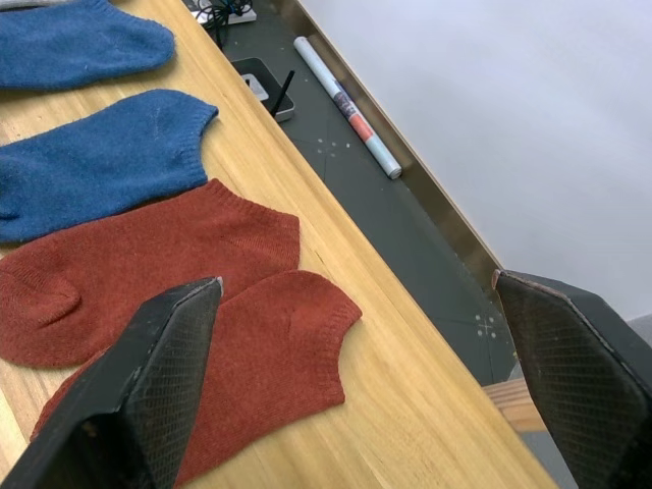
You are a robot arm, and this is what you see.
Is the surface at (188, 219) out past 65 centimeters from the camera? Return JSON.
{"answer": false}
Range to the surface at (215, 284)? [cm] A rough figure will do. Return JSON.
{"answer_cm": 10}
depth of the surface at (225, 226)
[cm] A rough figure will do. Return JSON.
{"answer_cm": 28}
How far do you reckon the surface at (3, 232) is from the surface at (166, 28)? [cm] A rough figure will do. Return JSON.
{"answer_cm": 23}
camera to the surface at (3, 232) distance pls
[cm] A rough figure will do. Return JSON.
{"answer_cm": 23}
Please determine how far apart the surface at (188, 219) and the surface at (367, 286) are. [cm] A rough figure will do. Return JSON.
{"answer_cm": 14}
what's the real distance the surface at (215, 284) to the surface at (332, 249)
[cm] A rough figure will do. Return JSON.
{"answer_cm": 21}
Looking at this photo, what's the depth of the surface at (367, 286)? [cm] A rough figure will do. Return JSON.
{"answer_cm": 29}
